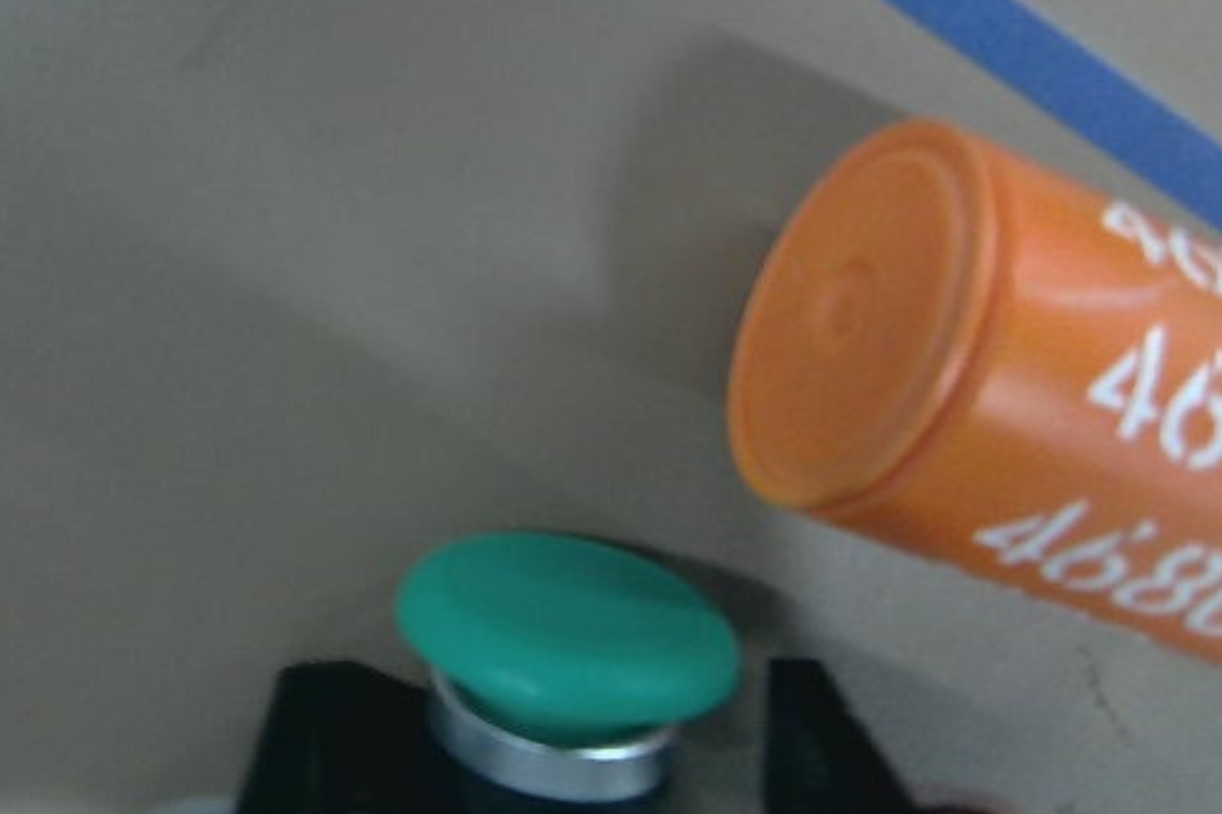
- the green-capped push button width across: 3.7 cm
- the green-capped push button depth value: 12.1 cm
